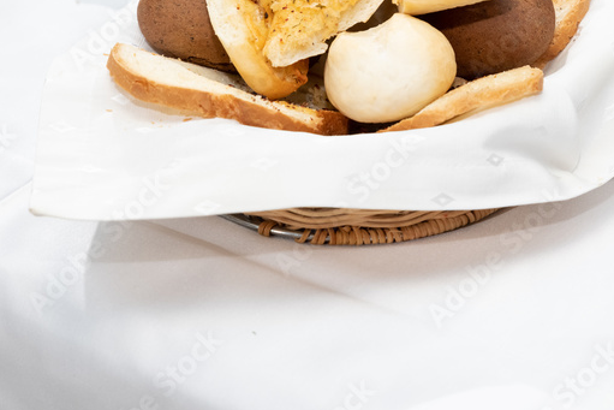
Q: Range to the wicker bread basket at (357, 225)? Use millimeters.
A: 661mm
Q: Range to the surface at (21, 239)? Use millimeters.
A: 693mm
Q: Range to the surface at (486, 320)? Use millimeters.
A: 643mm
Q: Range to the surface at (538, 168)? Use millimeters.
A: 652mm
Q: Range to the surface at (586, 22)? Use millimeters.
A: 710mm
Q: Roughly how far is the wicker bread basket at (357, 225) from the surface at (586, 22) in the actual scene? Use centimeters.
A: 14.5cm
